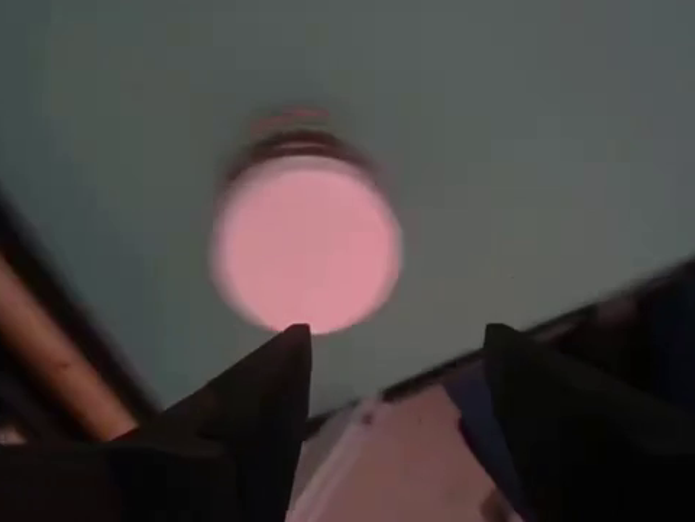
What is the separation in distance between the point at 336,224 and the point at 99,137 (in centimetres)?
13.4

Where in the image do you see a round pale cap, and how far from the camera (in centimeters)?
(306, 242), 12.3 centimeters

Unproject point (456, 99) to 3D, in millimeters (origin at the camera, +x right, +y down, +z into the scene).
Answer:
(52, -77, 224)

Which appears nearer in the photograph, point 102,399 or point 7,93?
point 7,93

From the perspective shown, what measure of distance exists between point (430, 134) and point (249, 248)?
0.457 feet

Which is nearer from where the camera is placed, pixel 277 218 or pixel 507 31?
pixel 277 218

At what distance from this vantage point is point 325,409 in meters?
0.280

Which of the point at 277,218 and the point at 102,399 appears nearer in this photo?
the point at 277,218

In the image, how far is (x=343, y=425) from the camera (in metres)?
0.278

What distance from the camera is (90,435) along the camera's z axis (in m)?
0.239

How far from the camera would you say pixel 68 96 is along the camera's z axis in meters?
0.192

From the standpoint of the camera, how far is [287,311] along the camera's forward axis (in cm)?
12.8

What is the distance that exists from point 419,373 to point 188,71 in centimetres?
20.2

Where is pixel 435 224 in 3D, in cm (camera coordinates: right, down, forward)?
(4.6, -1.9, 24.7)

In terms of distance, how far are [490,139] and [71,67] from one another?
0.620 feet

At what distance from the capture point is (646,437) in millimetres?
56

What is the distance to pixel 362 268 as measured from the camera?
0.428 ft

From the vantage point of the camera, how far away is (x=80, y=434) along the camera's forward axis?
237 millimetres
